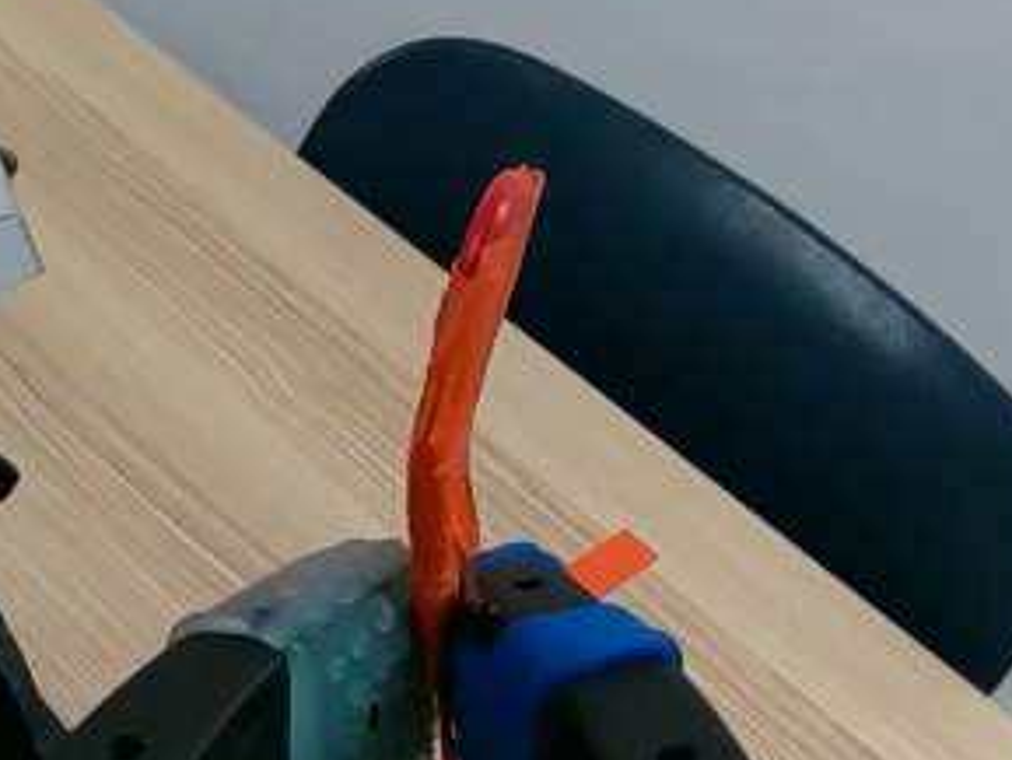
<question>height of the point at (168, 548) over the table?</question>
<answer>approximately 0.0 cm</answer>
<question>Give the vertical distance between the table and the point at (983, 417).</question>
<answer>approximately 6.7 cm</answer>
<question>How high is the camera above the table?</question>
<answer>approximately 36.8 cm</answer>
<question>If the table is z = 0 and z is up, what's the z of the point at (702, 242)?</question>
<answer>approximately 5.4 cm</answer>
